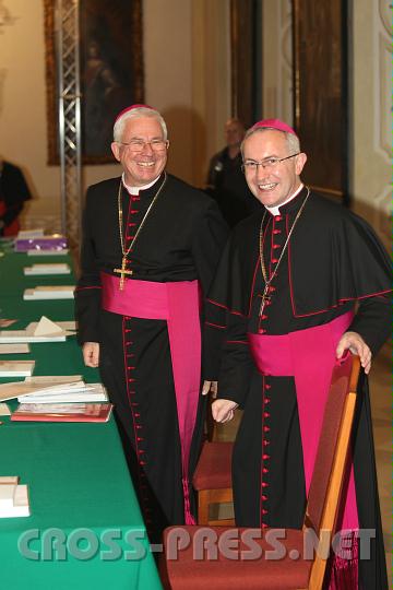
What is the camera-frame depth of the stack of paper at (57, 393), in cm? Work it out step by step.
Opposite edges: (17, 397), (107, 395)
Actual span across the line of sight ≈ 28.5 cm
Apparent span = √((107 − 17)² + (397 − 395)²) = 90 px
Focal length ≈ 960 px
Depth = focal length × actual span / apparent span = 960 × 28.5 / 90 = 304.0 cm
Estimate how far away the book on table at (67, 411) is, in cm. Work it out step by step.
Opposite edges: (13, 412), (110, 412)
Actual span across the line of sight ≈ 29.3 cm
Apparent span = 110 − 13 = 97 px
Depth = focal length × actual span / apparent span = 960 × 29.3 / 97 = 290.0 cm
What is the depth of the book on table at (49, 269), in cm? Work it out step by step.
Opposite edges: (23, 270), (70, 268)
Actual span across the line of sight ≈ 31.0 cm
Apparent span = √((70 − 23)² + (270 − 268)²) = 47 px
Depth = focal length × actual span / apparent span = 960 × 31.0 / 47 = 633.2 cm
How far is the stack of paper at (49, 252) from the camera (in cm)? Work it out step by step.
Opposite edges: (26, 253), (68, 251)
Actual span across the line of sight ≈ 32.1 cm
Apparent span = √((68 − 26)² + (253 − 251)²) = 42 px
Depth = focal length × actual span / apparent span = 960 × 32.1 / 42 = 733.7 cm
